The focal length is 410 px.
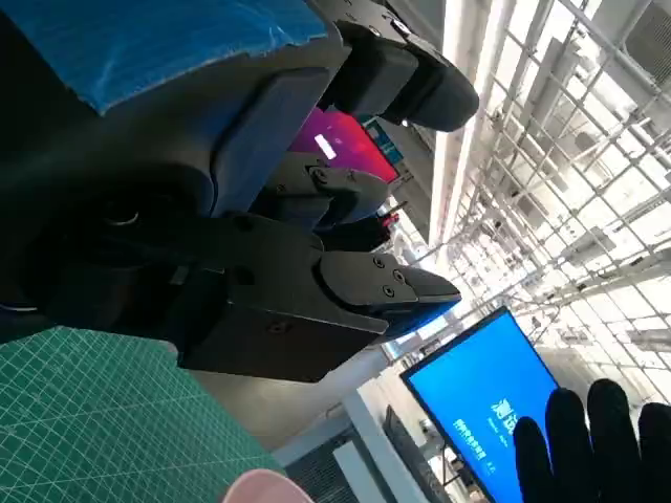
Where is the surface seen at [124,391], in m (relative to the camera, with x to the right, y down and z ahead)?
(-0.177, 0.116, 0.345)

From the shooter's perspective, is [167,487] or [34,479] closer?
[34,479]

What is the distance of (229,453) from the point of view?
1.437 ft

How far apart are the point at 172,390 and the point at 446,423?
0.930m

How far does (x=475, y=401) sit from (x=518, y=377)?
5.45 inches

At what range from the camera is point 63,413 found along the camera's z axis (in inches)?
10.89

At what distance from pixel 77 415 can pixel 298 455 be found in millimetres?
1032

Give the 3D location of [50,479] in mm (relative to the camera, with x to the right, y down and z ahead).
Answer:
(-168, 134, 242)

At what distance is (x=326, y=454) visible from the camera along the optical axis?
3.906 ft

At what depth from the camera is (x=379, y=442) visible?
1108mm

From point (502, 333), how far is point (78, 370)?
1.077 m

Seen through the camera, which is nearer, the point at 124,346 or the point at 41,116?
the point at 41,116

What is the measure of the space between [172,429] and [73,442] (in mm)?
112

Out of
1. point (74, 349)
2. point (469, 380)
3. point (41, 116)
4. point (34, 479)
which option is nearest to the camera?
point (41, 116)

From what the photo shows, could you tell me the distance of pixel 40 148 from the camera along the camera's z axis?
50 mm

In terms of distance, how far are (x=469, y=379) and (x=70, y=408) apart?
1.051m

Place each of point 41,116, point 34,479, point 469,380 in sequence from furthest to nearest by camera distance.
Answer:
1. point 469,380
2. point 34,479
3. point 41,116

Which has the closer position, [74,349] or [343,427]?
[74,349]

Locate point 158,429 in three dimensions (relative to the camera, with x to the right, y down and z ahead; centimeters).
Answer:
(-15.4, 15.4, 35.8)

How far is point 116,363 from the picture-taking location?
1.173 ft

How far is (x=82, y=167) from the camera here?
0.053m

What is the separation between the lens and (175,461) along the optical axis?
1.156ft

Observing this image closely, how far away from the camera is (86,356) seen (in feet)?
1.076
